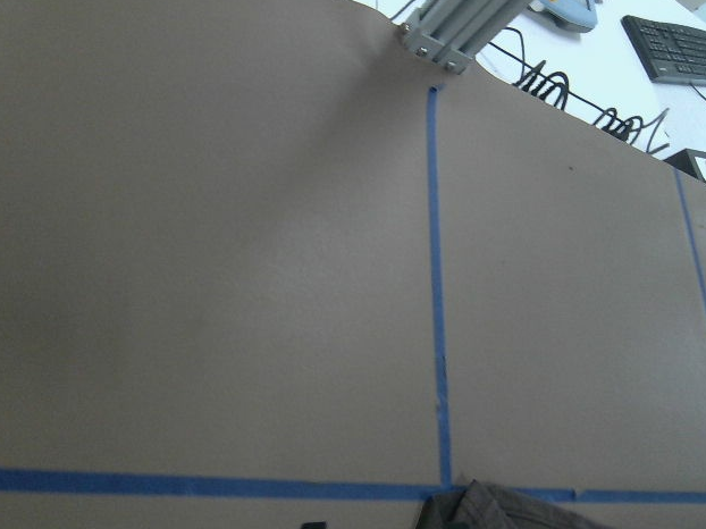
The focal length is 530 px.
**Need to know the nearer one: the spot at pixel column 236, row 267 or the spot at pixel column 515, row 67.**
the spot at pixel column 236, row 267

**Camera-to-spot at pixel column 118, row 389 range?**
approximately 269 mm

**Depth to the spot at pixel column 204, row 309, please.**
approximately 307 mm

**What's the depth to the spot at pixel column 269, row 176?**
approximately 363 mm

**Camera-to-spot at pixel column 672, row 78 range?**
approximately 982 mm

